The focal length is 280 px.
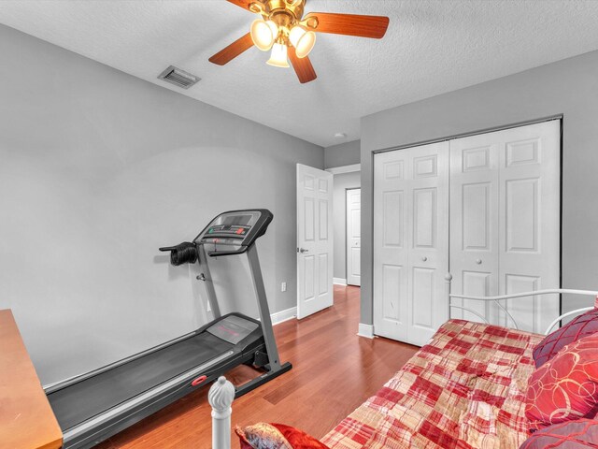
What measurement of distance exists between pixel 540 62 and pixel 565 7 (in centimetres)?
62

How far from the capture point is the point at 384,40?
1.94 metres

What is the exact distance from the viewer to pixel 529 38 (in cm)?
192

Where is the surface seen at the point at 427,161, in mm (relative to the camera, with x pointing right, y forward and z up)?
(1296, 2811, 636)

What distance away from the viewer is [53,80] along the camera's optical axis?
2.01 meters

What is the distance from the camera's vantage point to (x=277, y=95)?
9.01 ft

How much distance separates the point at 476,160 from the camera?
2.54 meters

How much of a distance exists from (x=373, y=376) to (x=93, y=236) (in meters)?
2.53

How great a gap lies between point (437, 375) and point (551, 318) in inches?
62.6

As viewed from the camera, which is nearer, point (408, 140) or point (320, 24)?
point (320, 24)

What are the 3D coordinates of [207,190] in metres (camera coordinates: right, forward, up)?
(-0.96, 2.94, 0.36)

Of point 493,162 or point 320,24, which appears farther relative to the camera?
point 493,162

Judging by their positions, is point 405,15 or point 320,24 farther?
point 405,15

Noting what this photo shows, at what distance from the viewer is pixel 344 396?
2094 millimetres

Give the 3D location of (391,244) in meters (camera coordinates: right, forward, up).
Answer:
(1.00, 3.04, -0.22)

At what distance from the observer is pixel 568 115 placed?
84.0 inches

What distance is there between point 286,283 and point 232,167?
1679 millimetres

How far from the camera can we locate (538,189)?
226 cm

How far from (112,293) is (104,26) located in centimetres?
193

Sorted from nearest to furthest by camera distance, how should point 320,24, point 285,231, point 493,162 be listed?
point 320,24 → point 493,162 → point 285,231

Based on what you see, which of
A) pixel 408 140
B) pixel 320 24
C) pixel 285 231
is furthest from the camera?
pixel 285 231

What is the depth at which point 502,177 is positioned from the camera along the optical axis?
2408mm

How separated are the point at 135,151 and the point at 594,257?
3685 mm
